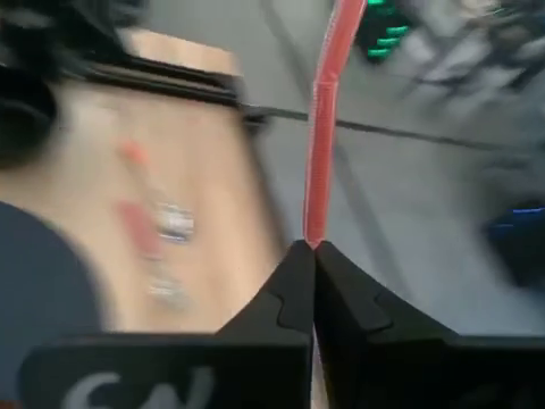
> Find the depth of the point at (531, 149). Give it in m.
Estimated at 3.64 m.
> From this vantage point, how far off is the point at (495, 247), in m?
It's 2.95 m away.
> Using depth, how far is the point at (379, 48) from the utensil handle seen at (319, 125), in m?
My estimate is 4.21 m.
